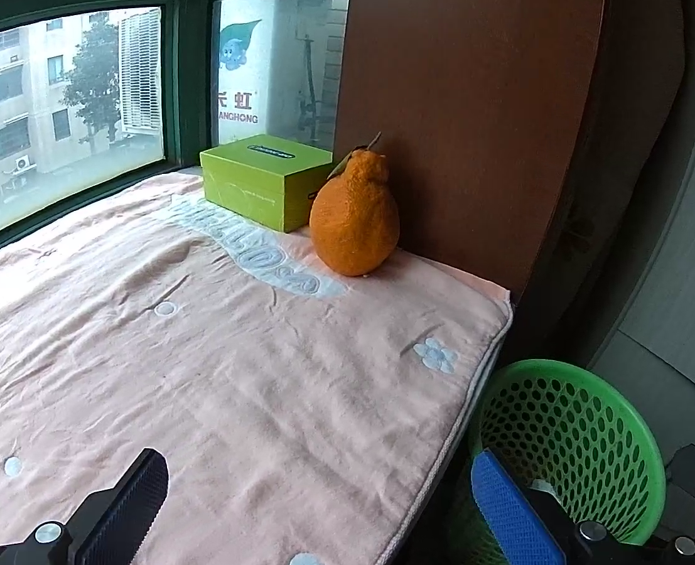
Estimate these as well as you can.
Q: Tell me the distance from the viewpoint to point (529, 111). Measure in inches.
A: 14.3 inches
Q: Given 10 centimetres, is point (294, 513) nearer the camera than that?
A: No
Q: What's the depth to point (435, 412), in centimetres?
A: 30.4 centimetres
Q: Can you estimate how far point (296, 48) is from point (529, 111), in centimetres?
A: 80.5 centimetres
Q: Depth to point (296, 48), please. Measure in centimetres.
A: 93.3 centimetres
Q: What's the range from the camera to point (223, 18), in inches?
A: 33.3 inches
